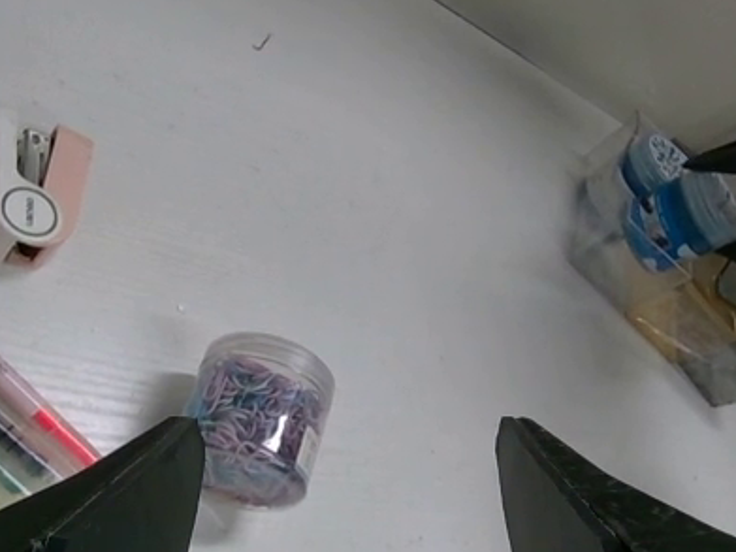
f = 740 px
[request] Estimate depth: the silvery-lavender cylinder. (in metres) Return JSON.
[reply] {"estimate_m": 0.279}
[request] Any pink stapler in view? Return JSON.
[reply] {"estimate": true}
[request] What's the distance to pixel [290, 170] from the camera position? (in metres) Return JSON.
[reply] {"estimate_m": 0.428}
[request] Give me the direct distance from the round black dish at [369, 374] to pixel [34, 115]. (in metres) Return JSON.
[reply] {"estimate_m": null}
[request] Identify whichever of pixel [44, 51] and pixel [375, 296] lies farther from the camera. Return JSON.
[reply] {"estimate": "pixel [375, 296]"}
